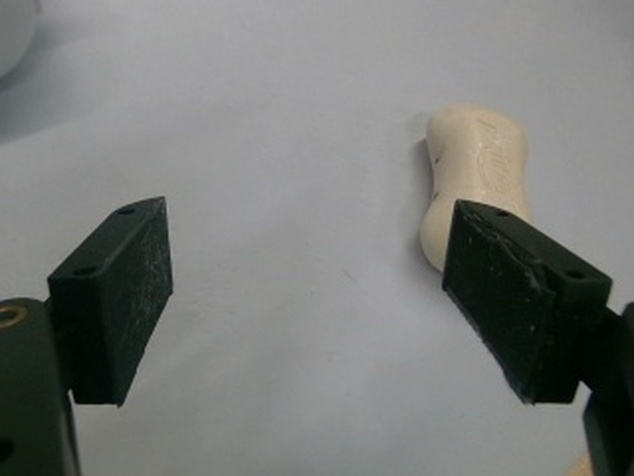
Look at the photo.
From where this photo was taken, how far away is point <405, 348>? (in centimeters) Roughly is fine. Its depth is about 18 centimeters.
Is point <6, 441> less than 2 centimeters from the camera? no
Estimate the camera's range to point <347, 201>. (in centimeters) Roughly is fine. Estimated at 20 centimeters.
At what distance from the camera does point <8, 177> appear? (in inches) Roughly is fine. Around 6 inches.
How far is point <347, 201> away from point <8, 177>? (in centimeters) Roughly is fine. Straight line: 14 centimeters.
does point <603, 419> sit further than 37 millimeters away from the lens yes
